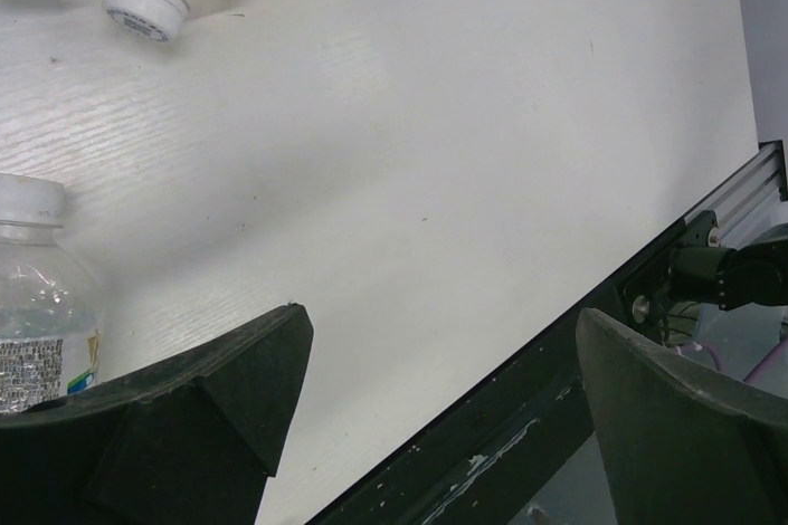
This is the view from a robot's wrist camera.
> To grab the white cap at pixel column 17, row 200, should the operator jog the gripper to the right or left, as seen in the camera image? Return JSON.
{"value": "left"}
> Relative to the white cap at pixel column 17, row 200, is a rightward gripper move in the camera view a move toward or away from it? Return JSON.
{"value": "away from"}
